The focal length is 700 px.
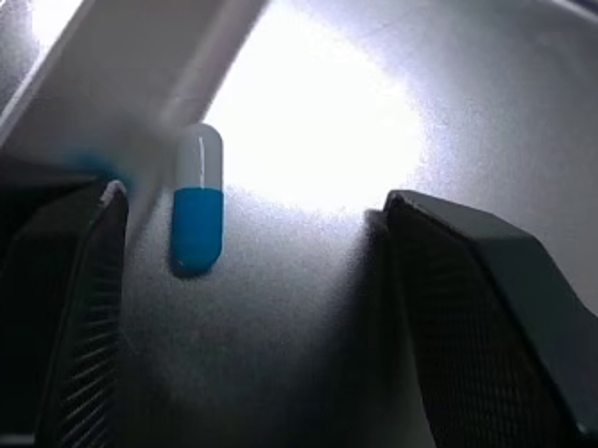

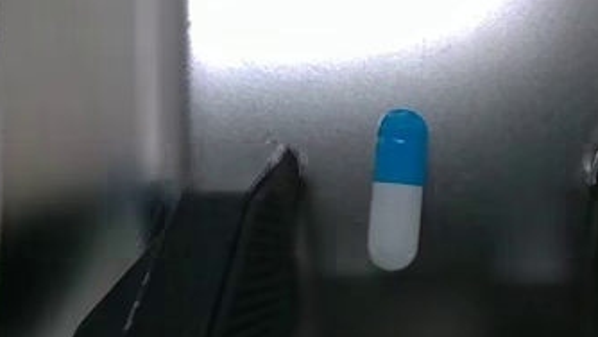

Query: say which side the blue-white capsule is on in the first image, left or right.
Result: Left
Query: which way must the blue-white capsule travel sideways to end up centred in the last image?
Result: Left
